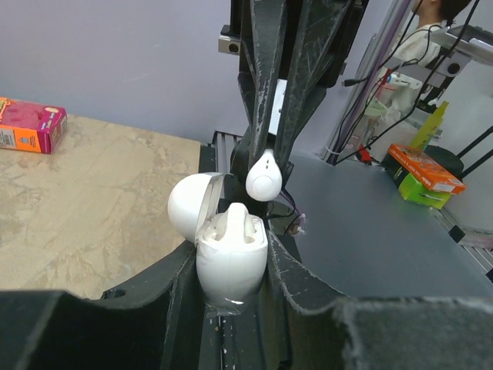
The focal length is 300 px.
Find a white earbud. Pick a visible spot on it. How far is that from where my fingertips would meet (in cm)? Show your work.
Where the fingertips would meet: at (234, 237), depth ≈ 14.8 cm
White earbud: at (264, 179), depth ≈ 13.2 cm
Forward = object depth - fingertip depth = 13.2 - 14.8 = -1.6 cm
Right of the fingertips ≈ 1.4 cm
Down from the fingertips ≈ -2.8 cm
Total distance = √(forward² + right² + down²) = √((-1.6)² + 1.4² + (-2.8)²) = 3.5 cm
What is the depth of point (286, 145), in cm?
13.5
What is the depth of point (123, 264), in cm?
37.0
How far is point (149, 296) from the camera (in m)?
0.07
